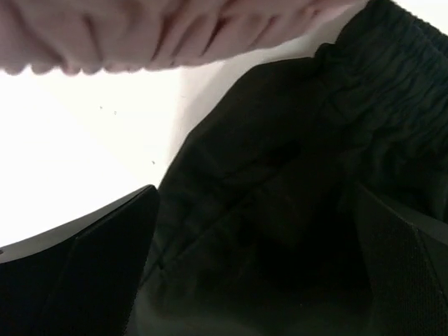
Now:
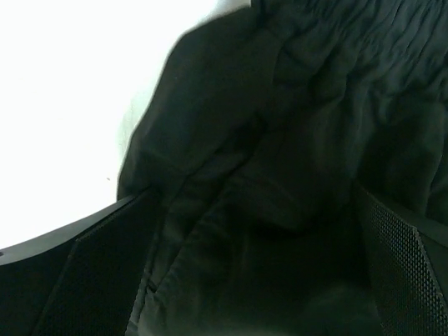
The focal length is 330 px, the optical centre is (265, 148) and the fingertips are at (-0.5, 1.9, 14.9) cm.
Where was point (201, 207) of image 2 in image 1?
[221, 209]
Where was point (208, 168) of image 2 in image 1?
[240, 175]
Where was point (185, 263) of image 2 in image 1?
[193, 253]
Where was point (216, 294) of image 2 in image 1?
[207, 289]
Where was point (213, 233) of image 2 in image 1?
[222, 236]
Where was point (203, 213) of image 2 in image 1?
[222, 215]
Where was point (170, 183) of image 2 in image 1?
[204, 182]
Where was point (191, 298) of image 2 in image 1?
[189, 284]
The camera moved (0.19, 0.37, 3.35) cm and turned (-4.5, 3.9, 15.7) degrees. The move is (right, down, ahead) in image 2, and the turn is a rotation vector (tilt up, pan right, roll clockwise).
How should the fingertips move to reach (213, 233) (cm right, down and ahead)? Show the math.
In image 1: (222, 236)
Lens distortion: too large to triangulate
Estimated depth ≈ 13.8 cm
Right of the camera = (x − centre x) × depth ÷ focal length = (213 − 265) × 13.8 ÷ 330 = -2.2 cm
Down from the camera = (y − centre y) × depth ÷ focal length = (233 − 148) × 13.8 ÷ 330 = 3.6 cm
From the fingertips = (right, down, depth) − fingertips = (-2.2, 3.6, 13.8) − (-0.5, 1.9, 14.9) = (-1.7, 1.7, -1.1) cm
Between the fingers? yes
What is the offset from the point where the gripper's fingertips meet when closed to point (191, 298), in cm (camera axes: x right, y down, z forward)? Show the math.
In image 1: (189, 284)
Lens distortion: small
Without the rotation = (189, 284) rotated by (4.5, -3.9, -15.7) degrees = (204, 275)
Parallax in y = 275 − 298 = -23 px
Pixels from centre = 275 − 148 = 127 px
Depth = (focal length × move down − pixels from centre × move ahead) ÷ parallax = (330 × 0.37 − 127 × 3.35) ÷ (-23) = (122.1 − 425.45) ÷ (-23) = -303.35 ÷ (-23) = 13.2 cm
Right of the camera = (x − centre x) × depth ÷ focal length = (191 − 265) × 13.2 ÷ 330 = -3.0 cm
Down from the camera = (y − centre y) × depth ÷ focal length = (298 − 148) × 13.2 ÷ 330 = 6.0 cm
From the fingertips = (right, down, depth) − fingertips = (-3.0, 6.0, 13.2) − (-0.5, 1.9, 14.9) = (-2.5, 4.1, -1.7) cm
Between the fingers? maybe
